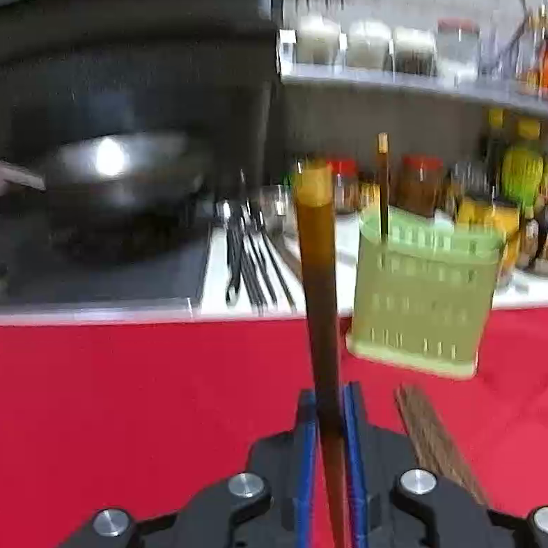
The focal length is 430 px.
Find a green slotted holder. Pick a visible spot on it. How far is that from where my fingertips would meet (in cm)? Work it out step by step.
Where the fingertips would meet: at (323, 410), depth ≈ 13.1 cm
Green slotted holder: at (424, 286), depth ≈ 39.1 cm
Ahead = object depth − fingertip depth = 39.1 − 13.1 = 26.0 cm
Right of the fingertips ≈ 9.3 cm
Down from the fingertips ≈ -4.6 cm
Straight-line distance = √(ahead² + right² + down²) = √(26.0² + 9.3² + (-4.6)²) = 28.0 cm
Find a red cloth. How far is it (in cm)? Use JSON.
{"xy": [37, 427], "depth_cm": 30.3}
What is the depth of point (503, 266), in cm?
57.4
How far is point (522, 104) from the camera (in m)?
0.727
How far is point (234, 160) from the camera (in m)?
0.810
